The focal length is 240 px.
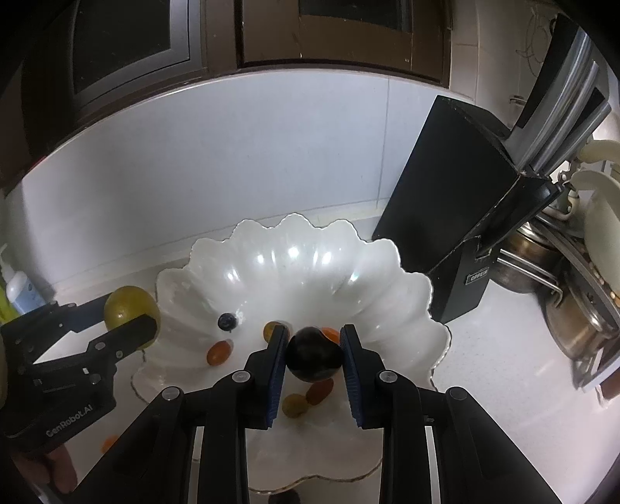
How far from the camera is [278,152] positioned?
10.04 inches

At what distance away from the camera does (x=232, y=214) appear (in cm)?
28.9

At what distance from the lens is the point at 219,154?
9.14 inches

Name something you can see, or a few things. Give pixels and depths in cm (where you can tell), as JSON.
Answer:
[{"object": "black knife block", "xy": [453, 206], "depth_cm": 18.1}, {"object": "small orange fruit", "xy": [109, 442]}, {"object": "dark round plum", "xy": [314, 359], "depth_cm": 10.3}, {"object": "bowl", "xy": [291, 252], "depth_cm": 29.4}, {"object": "blueberry", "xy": [228, 321], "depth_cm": 24.1}]

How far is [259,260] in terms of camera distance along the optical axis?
28.8 centimetres

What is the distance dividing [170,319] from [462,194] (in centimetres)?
30.1

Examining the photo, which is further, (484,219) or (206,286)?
(206,286)

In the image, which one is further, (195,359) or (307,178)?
(307,178)

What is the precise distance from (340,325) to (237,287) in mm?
128

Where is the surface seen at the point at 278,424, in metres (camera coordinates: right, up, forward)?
(-0.030, -0.137, 0.173)

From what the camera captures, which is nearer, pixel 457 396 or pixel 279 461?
pixel 457 396

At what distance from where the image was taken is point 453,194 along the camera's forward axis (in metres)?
0.177

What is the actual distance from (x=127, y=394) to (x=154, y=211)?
0.739 ft

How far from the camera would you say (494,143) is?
0.394ft

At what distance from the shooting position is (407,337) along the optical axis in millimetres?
205

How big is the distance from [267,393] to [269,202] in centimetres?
26.0

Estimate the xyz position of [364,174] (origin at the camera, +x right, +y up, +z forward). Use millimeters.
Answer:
(71, 128, 311)

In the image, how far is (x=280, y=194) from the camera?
0.966 ft
